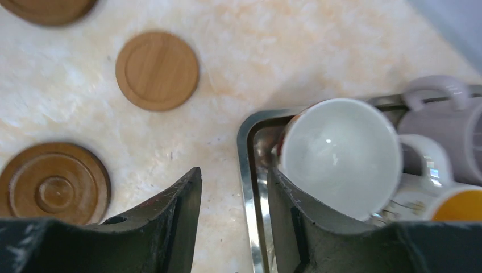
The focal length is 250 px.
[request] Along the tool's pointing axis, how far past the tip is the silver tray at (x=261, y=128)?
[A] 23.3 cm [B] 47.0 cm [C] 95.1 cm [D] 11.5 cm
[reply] [D]
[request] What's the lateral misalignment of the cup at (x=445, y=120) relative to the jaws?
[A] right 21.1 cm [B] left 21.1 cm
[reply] [A]
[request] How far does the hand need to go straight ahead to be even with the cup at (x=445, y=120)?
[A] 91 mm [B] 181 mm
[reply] [A]
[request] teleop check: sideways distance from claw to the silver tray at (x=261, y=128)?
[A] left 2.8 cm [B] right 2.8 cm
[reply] [B]
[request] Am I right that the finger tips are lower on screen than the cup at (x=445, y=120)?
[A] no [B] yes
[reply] [B]
